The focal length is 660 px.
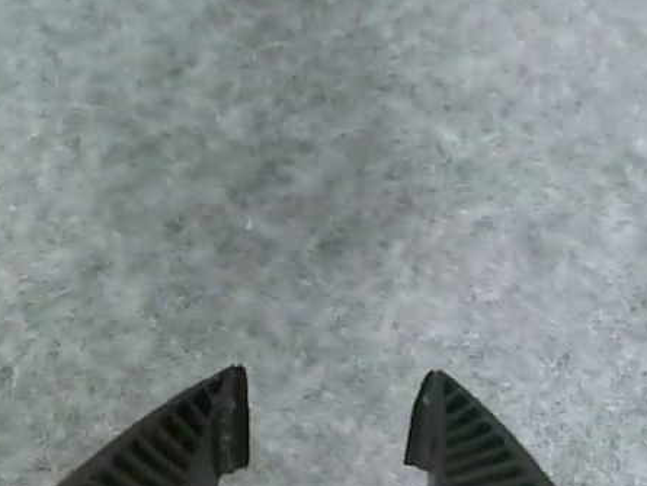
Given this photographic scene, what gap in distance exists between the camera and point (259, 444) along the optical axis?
0.180 meters

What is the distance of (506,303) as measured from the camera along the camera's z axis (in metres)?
0.188

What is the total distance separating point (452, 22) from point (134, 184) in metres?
0.098

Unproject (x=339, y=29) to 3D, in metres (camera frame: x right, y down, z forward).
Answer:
(0.004, -0.058, 0.185)

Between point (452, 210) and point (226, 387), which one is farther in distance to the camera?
point (452, 210)

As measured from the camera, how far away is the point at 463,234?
0.188 m

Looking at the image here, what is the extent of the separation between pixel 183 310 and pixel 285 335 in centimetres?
2.9

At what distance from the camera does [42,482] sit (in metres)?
0.174

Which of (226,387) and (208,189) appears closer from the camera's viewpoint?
(226,387)

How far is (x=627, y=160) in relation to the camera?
192mm

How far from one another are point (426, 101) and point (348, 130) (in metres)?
0.023

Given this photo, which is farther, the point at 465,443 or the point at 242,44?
the point at 242,44

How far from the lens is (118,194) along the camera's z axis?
178 millimetres

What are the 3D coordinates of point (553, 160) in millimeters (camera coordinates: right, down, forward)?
(63, -23, 190)

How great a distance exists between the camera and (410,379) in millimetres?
185

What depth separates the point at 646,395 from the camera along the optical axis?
19.2 centimetres

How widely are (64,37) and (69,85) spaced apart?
0.042 ft

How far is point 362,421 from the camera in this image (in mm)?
183

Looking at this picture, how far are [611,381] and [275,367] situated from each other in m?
0.095

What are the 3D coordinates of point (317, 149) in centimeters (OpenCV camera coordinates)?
(-0.2, -2.6, 18.4)

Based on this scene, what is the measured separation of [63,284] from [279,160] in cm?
6.8
